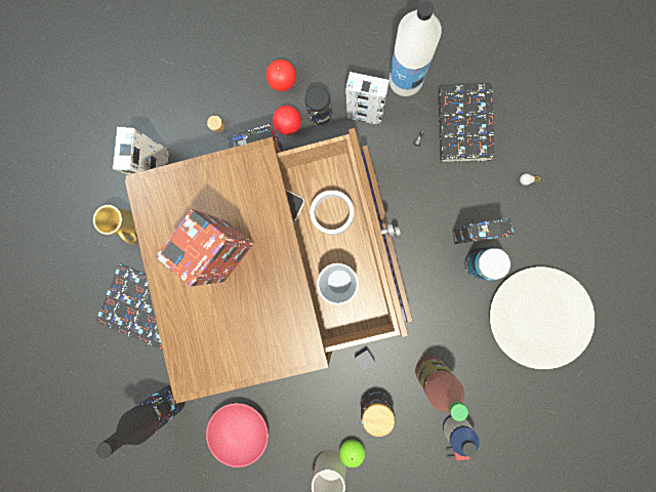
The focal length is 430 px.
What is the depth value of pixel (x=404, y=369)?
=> 108.1cm.
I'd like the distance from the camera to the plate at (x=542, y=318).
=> 106.0cm.
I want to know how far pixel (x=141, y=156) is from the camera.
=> 100.6cm.
